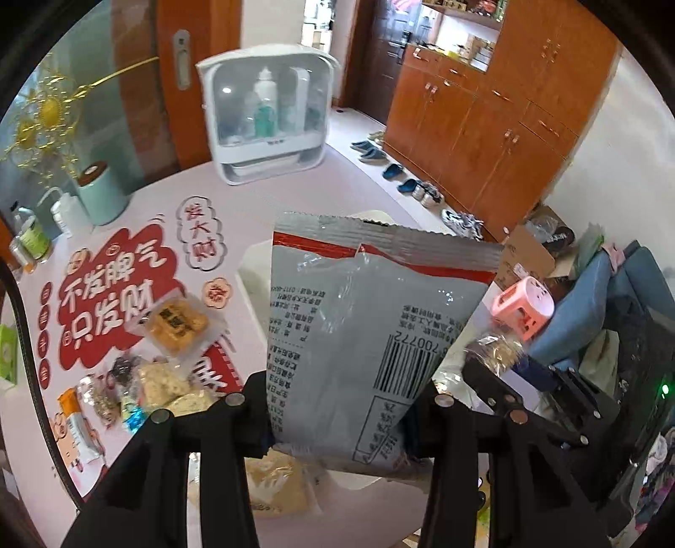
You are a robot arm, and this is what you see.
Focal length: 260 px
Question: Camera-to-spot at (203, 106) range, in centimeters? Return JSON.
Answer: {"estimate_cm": 45.0}

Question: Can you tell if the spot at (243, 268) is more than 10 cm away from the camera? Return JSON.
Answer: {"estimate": true}

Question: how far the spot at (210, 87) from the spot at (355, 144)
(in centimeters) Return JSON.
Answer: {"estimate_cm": 200.4}

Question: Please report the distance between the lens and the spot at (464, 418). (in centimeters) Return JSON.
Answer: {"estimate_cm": 6.7}

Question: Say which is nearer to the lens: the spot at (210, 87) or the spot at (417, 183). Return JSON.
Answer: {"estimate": "spot at (210, 87)"}

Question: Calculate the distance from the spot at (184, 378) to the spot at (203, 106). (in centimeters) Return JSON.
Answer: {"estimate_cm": 58.7}

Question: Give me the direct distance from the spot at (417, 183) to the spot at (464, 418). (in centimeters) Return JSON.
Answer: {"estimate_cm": 198.8}

